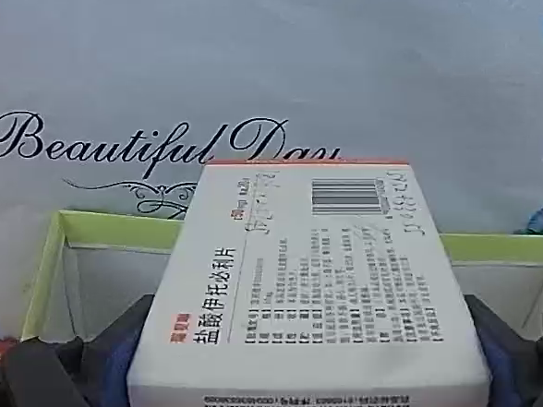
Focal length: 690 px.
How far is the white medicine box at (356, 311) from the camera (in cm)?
13.7
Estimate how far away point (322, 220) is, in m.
0.168
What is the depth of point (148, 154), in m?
0.321
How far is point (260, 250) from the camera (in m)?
0.154
